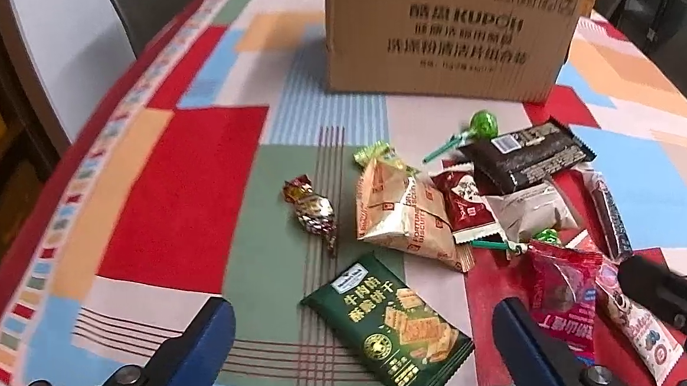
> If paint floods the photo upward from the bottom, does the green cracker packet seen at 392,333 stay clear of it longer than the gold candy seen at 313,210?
no
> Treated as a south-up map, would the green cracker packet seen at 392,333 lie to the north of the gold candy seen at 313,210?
yes
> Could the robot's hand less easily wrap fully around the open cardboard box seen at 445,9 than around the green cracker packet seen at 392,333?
yes
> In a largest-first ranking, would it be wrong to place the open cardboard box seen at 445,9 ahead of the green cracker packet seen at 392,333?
no
